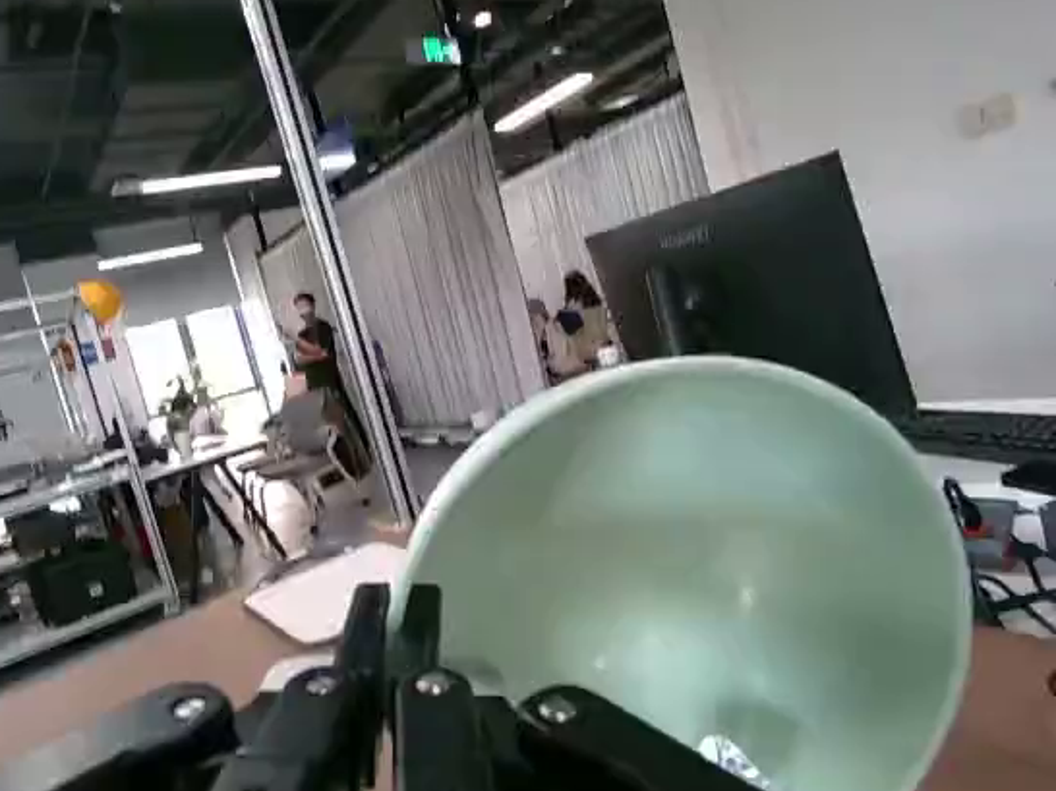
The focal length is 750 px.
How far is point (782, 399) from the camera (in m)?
0.155
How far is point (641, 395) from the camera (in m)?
0.159
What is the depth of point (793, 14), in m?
2.890
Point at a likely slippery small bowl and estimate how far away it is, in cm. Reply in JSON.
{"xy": [701, 540], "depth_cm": 17.8}
